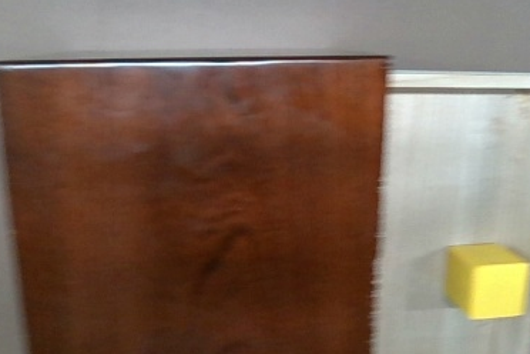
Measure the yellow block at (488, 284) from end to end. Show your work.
True size: about 6.5 cm
Edge pixels: (488, 244), (488, 317)
Size in the image = 317 - 244 = 73 px
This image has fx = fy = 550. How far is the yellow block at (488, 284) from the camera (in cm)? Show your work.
Depth = focal length * true size / size in the image = 550 * 6.5 / 73 = 49.0 cm
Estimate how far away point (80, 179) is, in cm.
36.8
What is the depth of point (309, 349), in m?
0.41
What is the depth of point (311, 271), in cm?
39.3
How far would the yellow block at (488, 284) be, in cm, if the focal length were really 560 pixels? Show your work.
Depth = focal length * true size / size in the image = 560 * 6.5 / 73 = 49.9 cm
